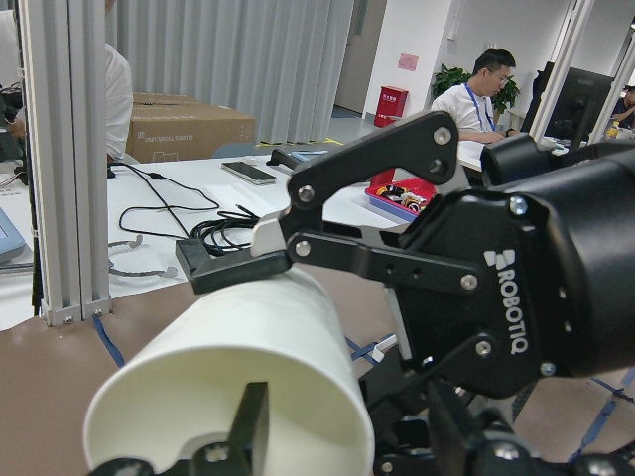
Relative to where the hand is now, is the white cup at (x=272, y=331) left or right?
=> left
